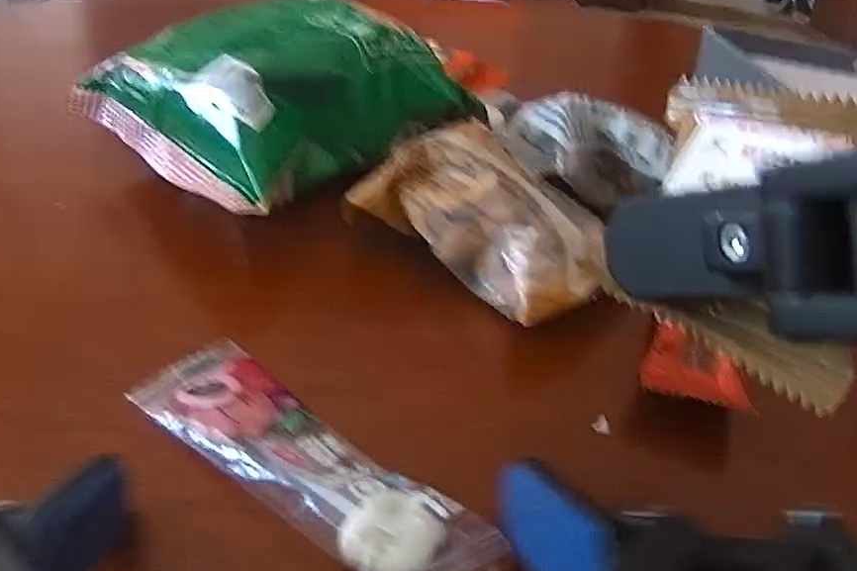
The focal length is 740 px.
narrower than 0.3 metres, the green snack bag @ x=256, y=103? (Y/N)
Y
